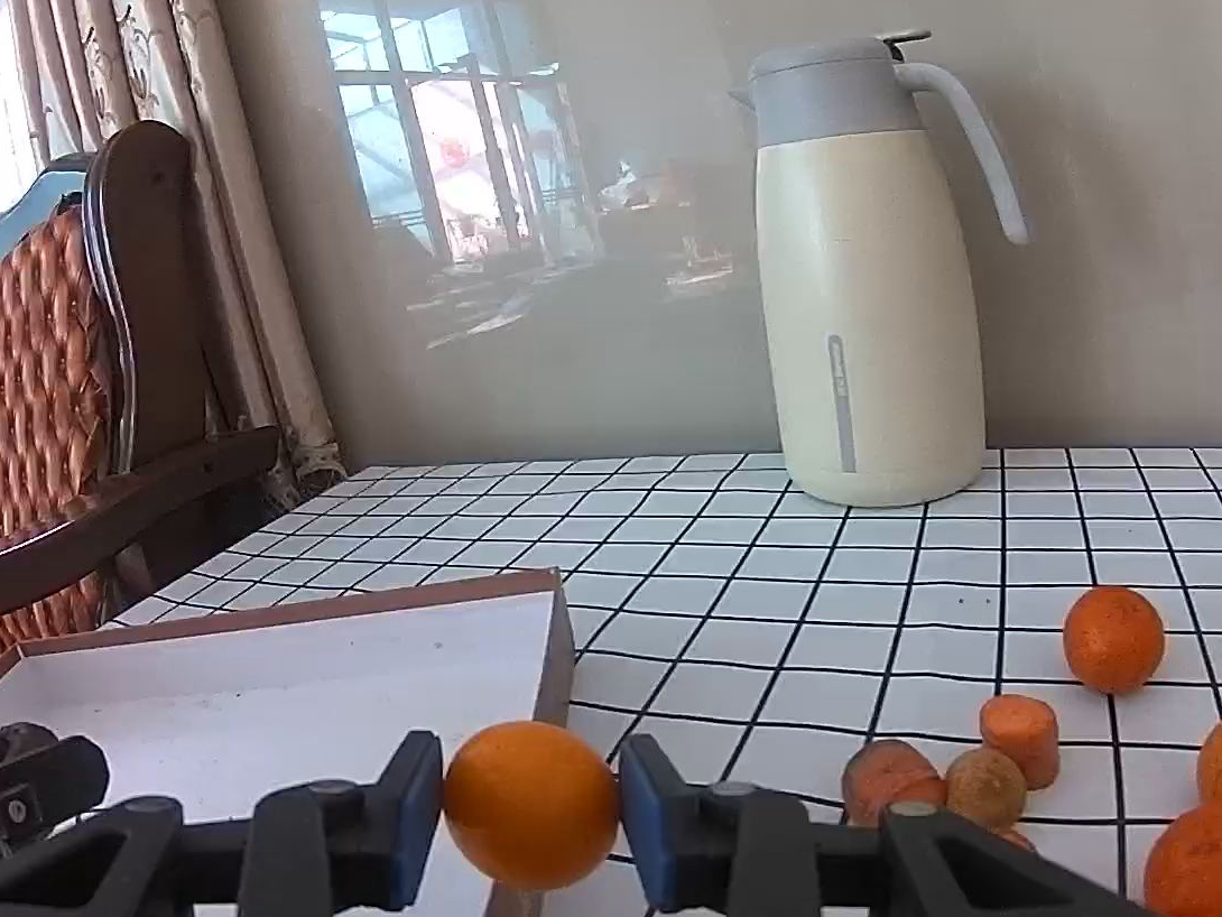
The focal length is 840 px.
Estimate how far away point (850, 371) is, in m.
0.433
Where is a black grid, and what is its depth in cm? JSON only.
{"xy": [760, 626], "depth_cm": 37.8}
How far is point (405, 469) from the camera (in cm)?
77.4
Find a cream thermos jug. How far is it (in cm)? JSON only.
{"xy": [860, 241], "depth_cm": 40.7}
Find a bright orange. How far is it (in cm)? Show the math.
Pixel: (529, 798)
Opposite edges: (530, 721), (530, 889)
Span in pixels = 889 - 721 = 168 px
Physical span ≈ 2.7 cm
Distance from the camera = focal length × physical span / span in pixels = 840 × 2.7 / 168 = 13.5 cm
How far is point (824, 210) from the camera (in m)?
0.411
